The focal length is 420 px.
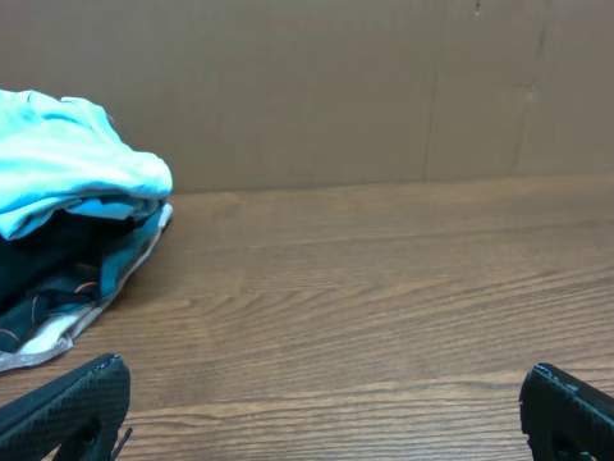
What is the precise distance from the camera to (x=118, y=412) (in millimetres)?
94

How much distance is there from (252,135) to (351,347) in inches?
13.93

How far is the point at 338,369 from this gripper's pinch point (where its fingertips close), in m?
0.236

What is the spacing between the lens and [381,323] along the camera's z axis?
1.184 ft

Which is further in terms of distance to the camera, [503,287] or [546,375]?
[503,287]

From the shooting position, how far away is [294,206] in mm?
570

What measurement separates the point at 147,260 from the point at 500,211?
44.1 centimetres

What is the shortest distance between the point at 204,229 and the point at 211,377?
0.790 feet

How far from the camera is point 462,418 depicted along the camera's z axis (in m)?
0.274

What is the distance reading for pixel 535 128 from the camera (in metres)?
0.603

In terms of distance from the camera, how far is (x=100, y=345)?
352mm

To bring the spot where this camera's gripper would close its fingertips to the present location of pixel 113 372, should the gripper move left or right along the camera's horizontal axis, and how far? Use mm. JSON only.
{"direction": "left", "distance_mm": 46}

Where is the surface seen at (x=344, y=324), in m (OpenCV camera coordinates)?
(0.033, 0.082, 0.361)

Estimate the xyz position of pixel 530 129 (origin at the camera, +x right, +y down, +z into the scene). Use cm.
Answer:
(33.5, -15.1, 60.4)

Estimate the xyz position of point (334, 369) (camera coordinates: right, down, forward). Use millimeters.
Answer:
(21, 107, 319)

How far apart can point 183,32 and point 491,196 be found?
0.461 m

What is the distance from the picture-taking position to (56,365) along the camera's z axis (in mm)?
334

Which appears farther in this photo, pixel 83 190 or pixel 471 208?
pixel 471 208

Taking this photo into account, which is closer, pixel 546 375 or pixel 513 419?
pixel 546 375

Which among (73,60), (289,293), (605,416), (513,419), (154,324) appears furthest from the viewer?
(73,60)

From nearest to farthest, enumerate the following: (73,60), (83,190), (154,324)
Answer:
1. (83,190)
2. (154,324)
3. (73,60)

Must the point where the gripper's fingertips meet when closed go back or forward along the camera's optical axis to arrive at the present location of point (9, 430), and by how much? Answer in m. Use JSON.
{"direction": "back", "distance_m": 0.032}

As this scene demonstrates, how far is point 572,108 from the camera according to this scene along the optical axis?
0.592m

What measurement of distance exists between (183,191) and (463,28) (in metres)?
0.445

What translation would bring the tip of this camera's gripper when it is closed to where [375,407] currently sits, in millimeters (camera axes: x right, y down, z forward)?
(44, 89, 190)

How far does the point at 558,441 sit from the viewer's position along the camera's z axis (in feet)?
0.262

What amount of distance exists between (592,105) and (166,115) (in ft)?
2.011
